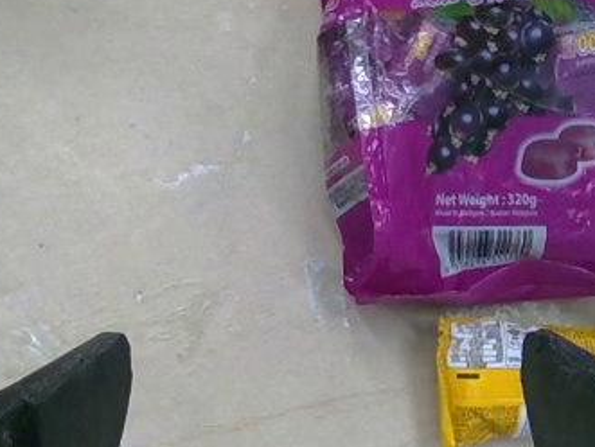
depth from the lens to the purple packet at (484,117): 288 millimetres
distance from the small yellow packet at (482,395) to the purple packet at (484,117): 118 millimetres
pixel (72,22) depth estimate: 347 millimetres
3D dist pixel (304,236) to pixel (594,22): 156 millimetres
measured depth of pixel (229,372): 319 millimetres
